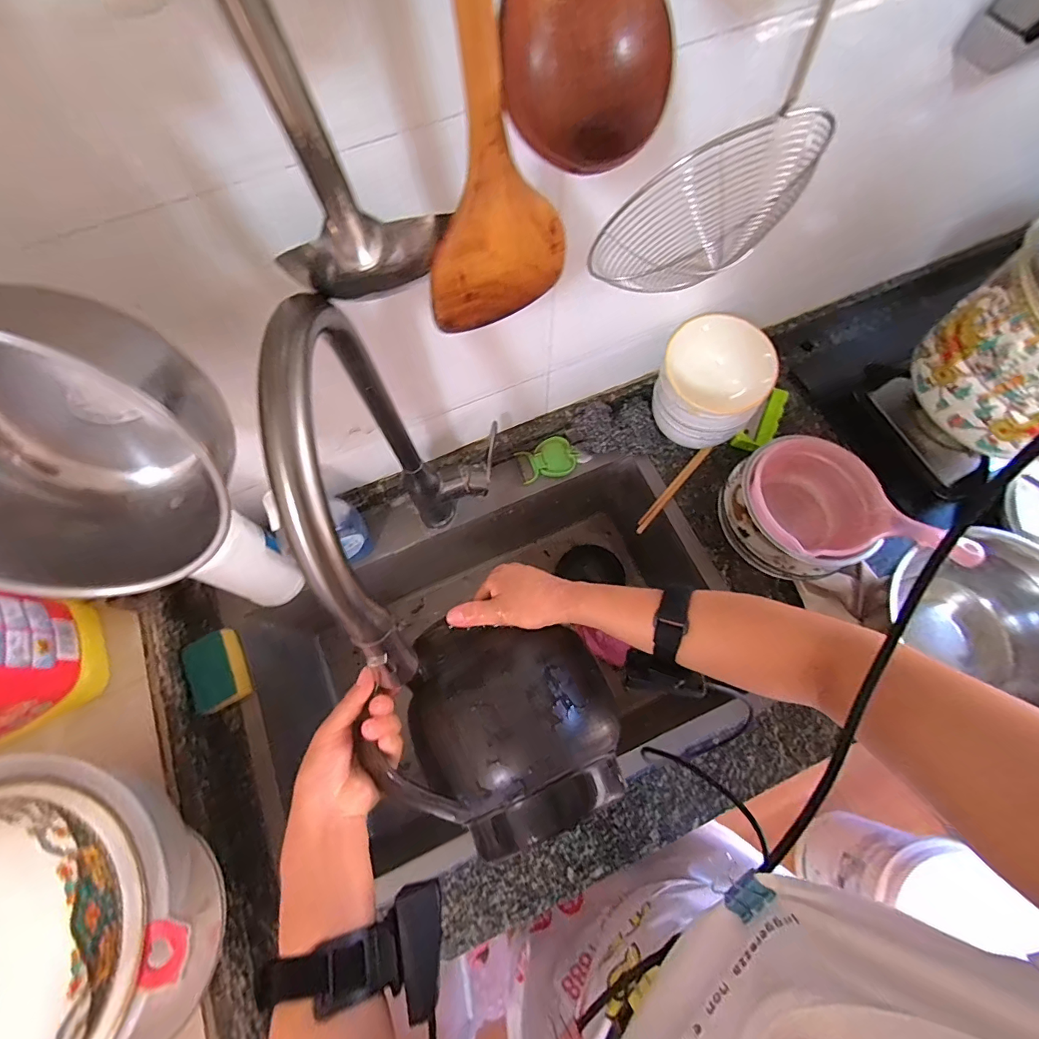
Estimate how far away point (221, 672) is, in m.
0.561
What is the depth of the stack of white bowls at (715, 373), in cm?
63.2
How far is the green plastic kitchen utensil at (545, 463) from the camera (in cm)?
67.9
